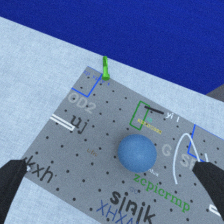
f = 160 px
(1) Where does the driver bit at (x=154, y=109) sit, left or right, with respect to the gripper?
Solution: right
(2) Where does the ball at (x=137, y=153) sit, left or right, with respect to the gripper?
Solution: right
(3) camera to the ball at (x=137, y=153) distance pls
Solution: 215 millimetres
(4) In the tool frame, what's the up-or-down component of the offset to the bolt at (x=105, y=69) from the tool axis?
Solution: 5 millimetres up
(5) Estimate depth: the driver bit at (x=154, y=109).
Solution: 304 millimetres
